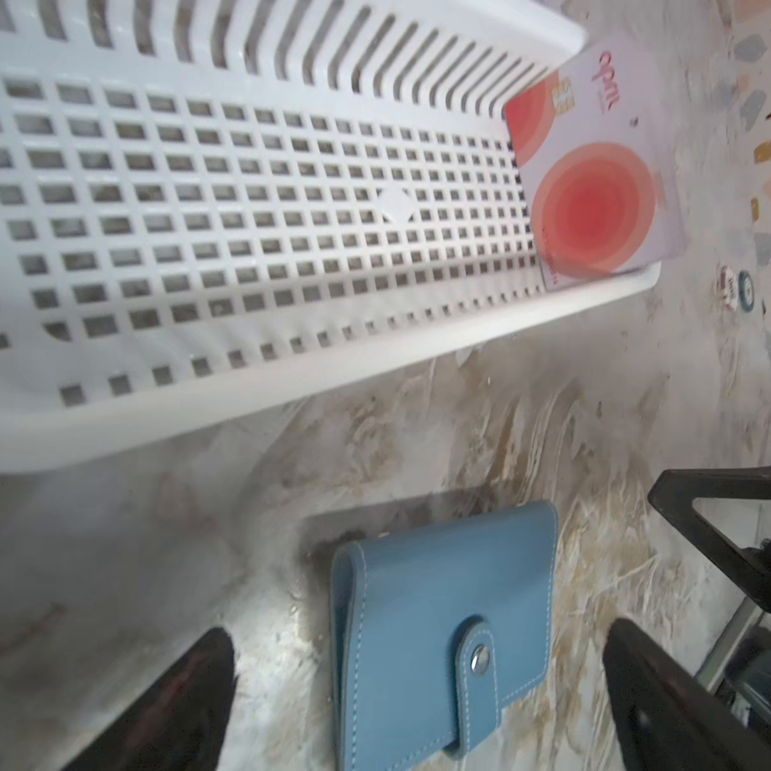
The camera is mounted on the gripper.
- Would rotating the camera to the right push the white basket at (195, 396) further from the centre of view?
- Yes
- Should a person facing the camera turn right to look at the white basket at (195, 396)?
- Yes
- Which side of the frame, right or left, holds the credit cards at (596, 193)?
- Right
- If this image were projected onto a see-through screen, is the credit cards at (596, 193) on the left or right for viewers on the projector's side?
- Right
